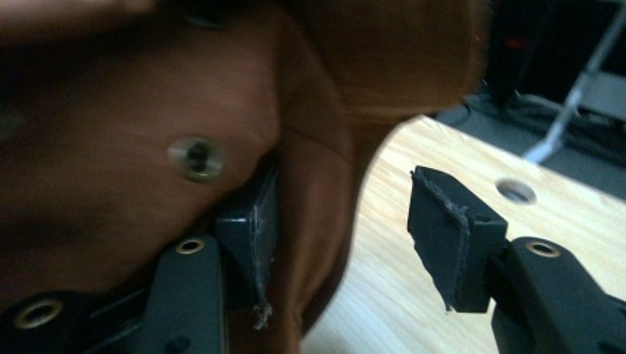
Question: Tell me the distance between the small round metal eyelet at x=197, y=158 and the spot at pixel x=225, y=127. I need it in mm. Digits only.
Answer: 9

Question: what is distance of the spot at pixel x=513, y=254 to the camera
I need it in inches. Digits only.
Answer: 2.6

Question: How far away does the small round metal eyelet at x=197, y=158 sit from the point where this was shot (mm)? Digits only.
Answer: 70

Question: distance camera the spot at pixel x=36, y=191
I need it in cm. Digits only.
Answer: 6.1

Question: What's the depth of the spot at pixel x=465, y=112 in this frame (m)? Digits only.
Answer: 1.883

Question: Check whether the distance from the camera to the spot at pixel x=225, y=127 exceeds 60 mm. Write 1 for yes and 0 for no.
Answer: 1

